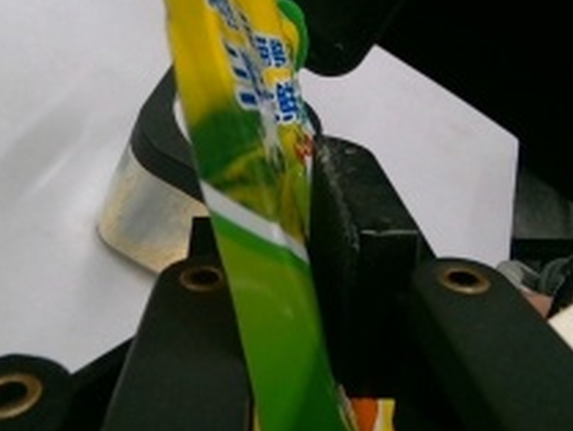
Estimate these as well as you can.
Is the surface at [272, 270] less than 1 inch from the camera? No
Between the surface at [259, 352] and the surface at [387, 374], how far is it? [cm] 2.4 centimeters
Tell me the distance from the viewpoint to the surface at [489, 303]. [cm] 7.3 centimeters
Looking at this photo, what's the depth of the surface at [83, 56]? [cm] 33.9 centimeters
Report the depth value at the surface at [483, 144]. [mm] 483 millimeters
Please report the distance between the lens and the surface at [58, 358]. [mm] 244 millimeters
